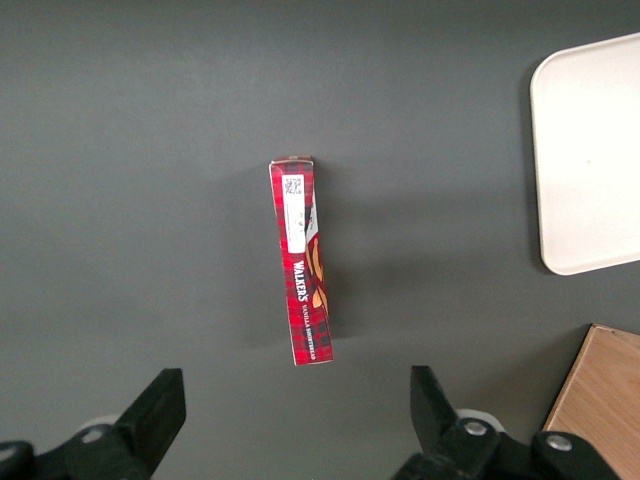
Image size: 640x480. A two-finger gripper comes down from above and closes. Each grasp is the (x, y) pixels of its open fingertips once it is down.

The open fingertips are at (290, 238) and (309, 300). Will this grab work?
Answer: No

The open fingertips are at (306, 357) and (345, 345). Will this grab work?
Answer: No

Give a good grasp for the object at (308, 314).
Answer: [[275, 266], [324, 261]]

